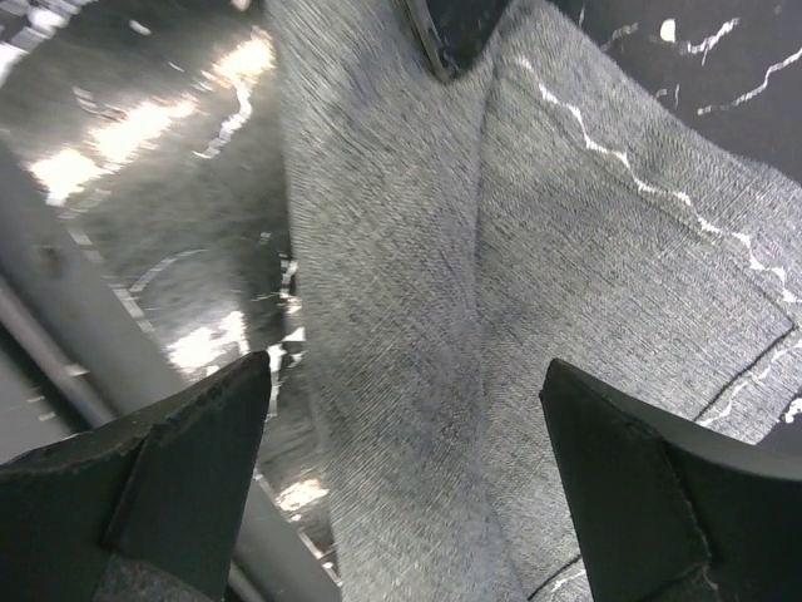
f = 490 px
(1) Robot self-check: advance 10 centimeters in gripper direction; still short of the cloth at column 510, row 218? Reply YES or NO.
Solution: NO.
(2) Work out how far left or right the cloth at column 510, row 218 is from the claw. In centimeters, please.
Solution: Right: 3.7 centimeters.
